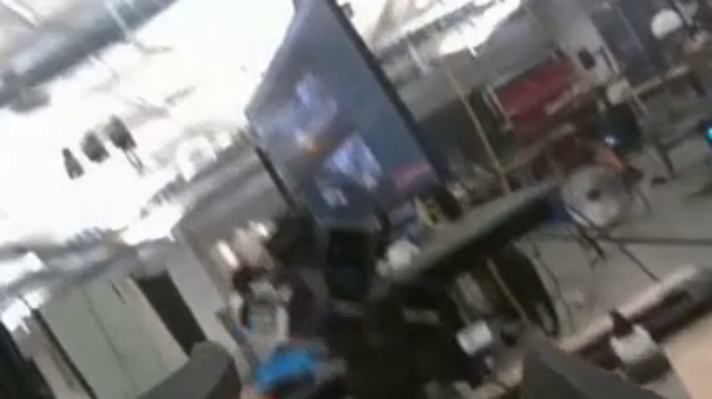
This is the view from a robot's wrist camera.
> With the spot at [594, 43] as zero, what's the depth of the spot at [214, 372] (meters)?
-4.67 m
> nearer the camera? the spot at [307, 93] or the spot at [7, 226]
The spot at [307, 93]
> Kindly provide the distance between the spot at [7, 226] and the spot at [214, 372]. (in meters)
4.79 m
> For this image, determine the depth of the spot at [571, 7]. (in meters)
4.75 m
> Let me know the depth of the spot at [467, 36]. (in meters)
4.76 m
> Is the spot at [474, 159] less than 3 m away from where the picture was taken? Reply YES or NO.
NO
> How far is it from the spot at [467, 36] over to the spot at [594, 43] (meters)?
0.84 m
